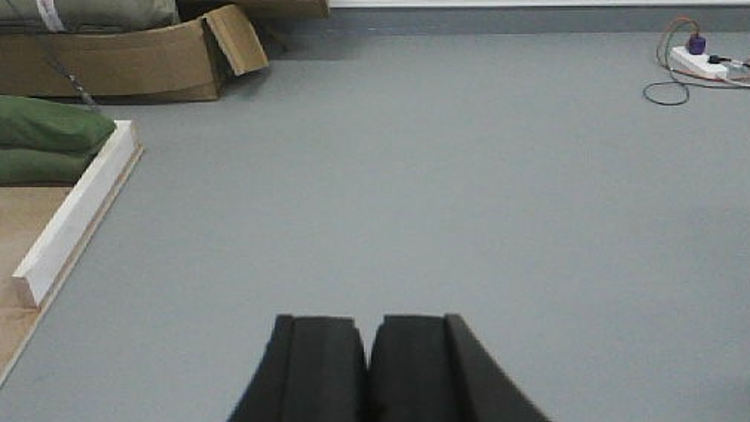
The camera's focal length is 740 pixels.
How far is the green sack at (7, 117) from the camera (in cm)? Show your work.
Real size ≈ 12.4 cm
Opposite edges: (6, 146), (8, 97)
Apparent size = √((8 − 6)² + (146 − 97)²) = 49 px
Depth = focal length × real size / apparent size = 740 × 12.4 / 49 = 187.3 cm
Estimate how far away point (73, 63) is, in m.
2.205
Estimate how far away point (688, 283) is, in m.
1.519
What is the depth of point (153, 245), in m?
1.665
